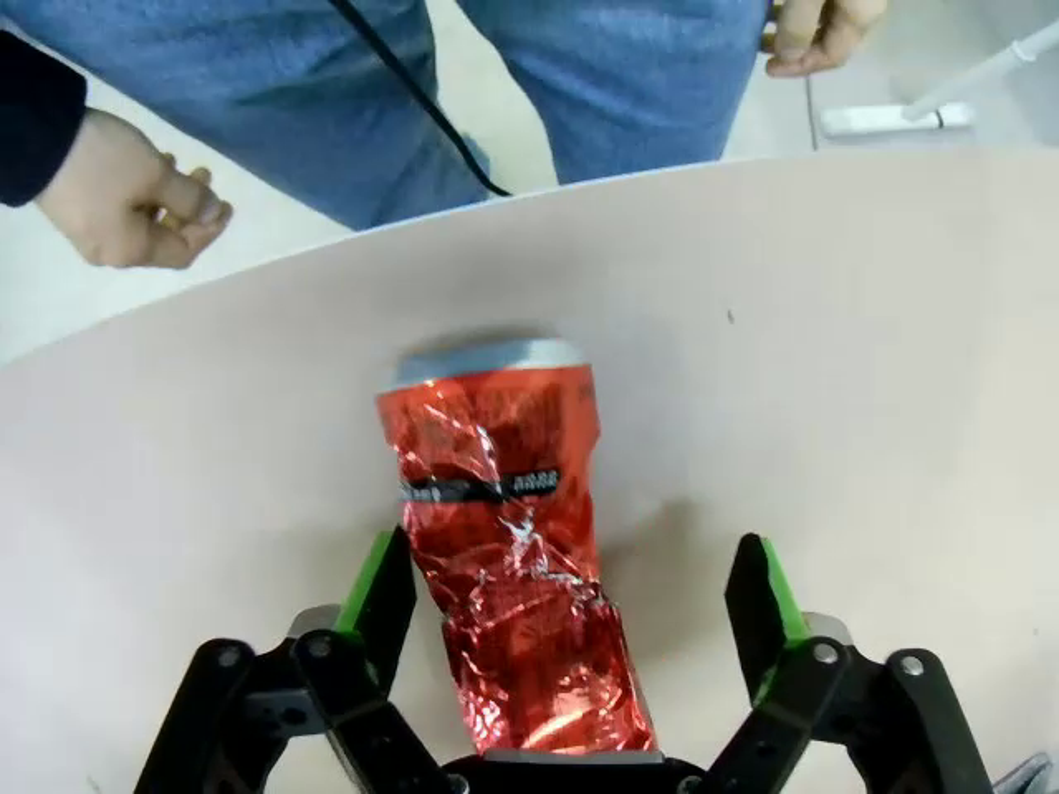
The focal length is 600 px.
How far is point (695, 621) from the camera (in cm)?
17.2
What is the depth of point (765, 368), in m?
0.168
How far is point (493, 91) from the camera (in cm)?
100.3
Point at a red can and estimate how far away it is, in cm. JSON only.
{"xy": [490, 425], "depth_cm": 12.0}
